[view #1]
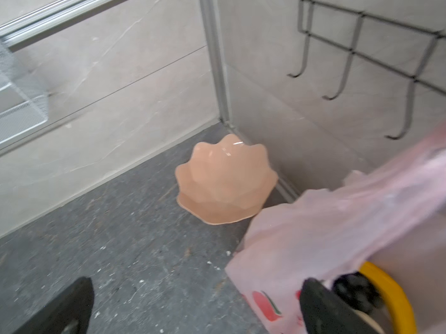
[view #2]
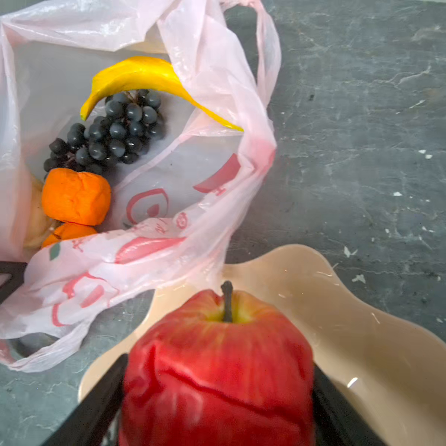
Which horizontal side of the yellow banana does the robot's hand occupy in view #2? Right.
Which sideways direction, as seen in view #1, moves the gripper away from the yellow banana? Left.
